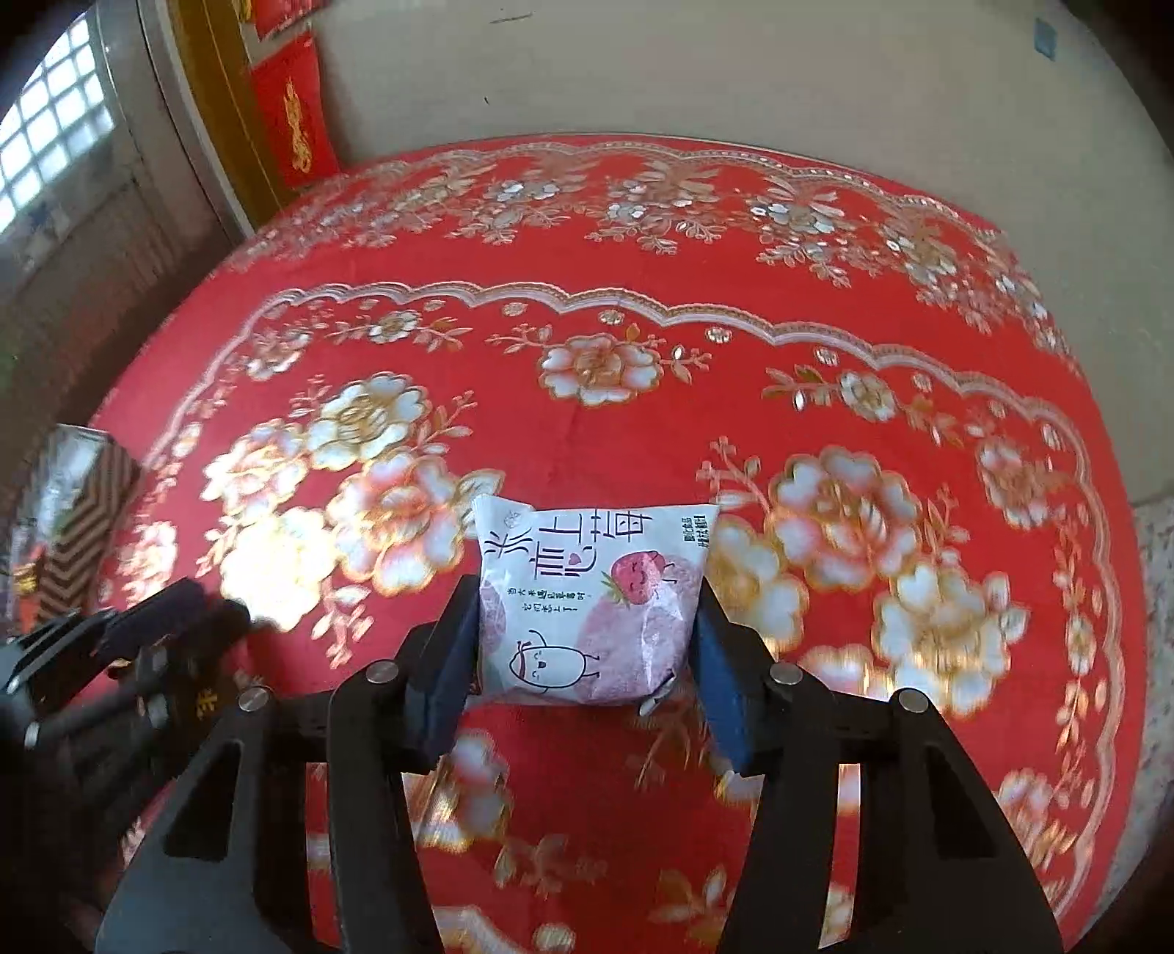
Side to side, the width of the pouch at 591,605 is about 0.051 metres.
The pouch at 591,605 is at a depth of 0.103 metres.
